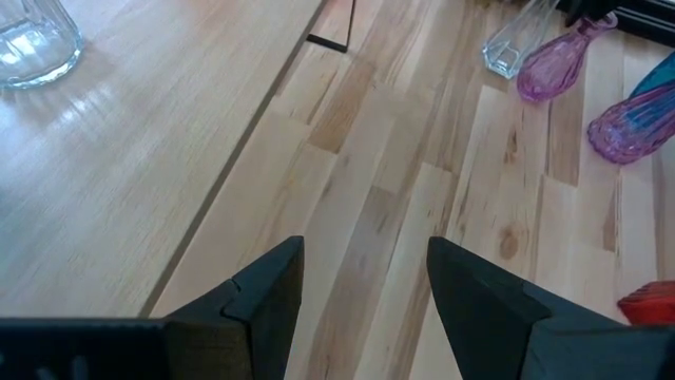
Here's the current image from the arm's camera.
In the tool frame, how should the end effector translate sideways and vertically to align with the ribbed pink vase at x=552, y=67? Right: 0.235 m / up: 0.059 m.
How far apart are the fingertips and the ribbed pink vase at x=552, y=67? About 0.403 m.
